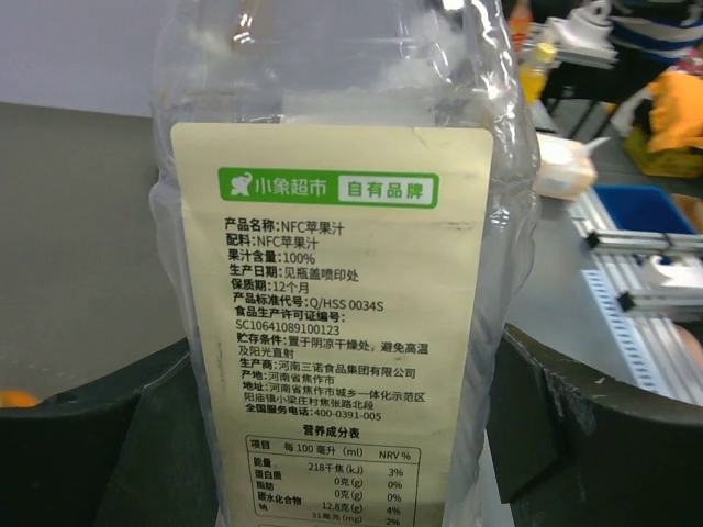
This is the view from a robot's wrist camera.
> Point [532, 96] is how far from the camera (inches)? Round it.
~28 in.
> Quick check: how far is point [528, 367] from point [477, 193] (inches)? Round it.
~2 in.
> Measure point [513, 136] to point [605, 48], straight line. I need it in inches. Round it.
~58 in.
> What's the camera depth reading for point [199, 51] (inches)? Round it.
~3 in.
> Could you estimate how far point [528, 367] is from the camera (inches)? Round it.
~4 in.
